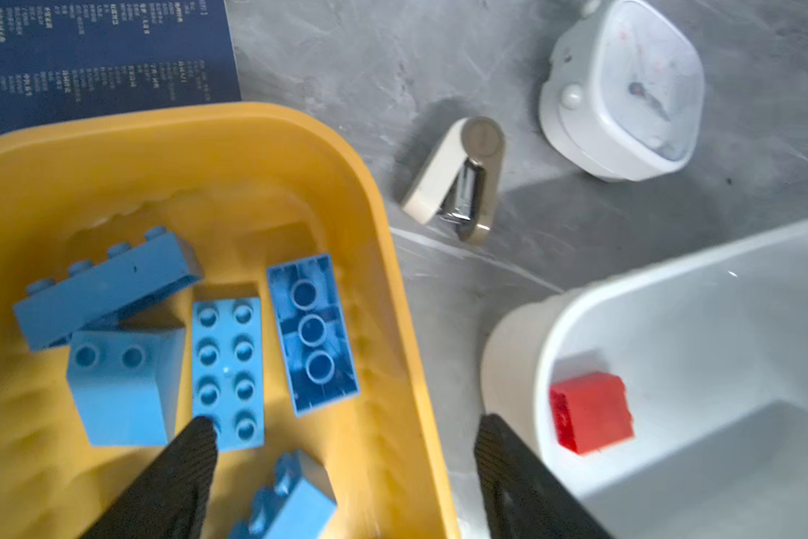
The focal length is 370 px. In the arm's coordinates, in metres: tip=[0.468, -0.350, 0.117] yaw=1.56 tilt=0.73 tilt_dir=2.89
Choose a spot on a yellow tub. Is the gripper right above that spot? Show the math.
Yellow tub: at (17, 170)
Where the gripper would land: (322, 384)
Offset right in the image ≈ -0.114 m
Offset up in the image ≈ 0.076 m
Image right, in the arm's axes = (cos(yaw), sin(yaw)) = (cos(1.56), sin(1.56)) = (0.011, 1.000)
Image up, in the arm's axes = (-sin(yaw), cos(yaw)) = (-1.000, 0.011)
Move = offset right * image right + offset up * image up = -0.114 * (0.011, 1.000) + 0.076 * (-1.000, 0.011) = (-0.077, -0.113) m
New position = tip + move = (0.468, -0.350) + (-0.077, -0.113) = (0.391, -0.463) m
Length of the move = sqrt((-0.077)^2 + (-0.113)^2) = 0.137 m
Lined up (within 0.02 m)? 0.137 >= 0.02, so no
